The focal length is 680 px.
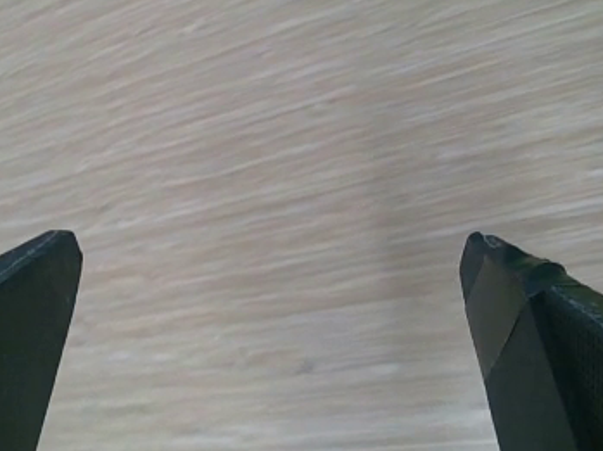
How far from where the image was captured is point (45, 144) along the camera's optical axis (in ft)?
1.354

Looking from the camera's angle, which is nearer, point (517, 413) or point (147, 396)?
point (517, 413)

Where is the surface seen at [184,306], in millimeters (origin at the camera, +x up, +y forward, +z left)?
(-42, 356, 62)

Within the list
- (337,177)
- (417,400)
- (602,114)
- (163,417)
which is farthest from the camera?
(163,417)

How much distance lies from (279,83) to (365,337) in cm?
13.5

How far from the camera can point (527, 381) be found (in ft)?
0.390

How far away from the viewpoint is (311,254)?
12.93 inches

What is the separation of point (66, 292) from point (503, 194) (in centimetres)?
20.4

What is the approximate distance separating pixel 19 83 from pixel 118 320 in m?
0.176

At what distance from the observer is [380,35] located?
326 mm

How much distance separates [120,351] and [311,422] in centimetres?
11.8

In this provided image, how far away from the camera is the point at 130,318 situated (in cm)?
37.0

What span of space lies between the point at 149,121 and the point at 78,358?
0.457 feet

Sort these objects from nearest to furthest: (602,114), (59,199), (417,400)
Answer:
(602,114)
(417,400)
(59,199)

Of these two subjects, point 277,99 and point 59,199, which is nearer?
point 277,99

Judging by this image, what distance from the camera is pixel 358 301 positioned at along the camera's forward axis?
31.6 cm

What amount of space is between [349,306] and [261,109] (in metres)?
0.111

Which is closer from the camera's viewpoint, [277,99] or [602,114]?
[602,114]

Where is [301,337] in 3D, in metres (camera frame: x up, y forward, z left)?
(-0.053, 0.326, 0.000)

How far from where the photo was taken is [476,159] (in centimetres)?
30.0

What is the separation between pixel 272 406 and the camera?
1.079 feet

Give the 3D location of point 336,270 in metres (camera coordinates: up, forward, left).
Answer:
(-0.021, 0.322, -0.016)

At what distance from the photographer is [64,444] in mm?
380
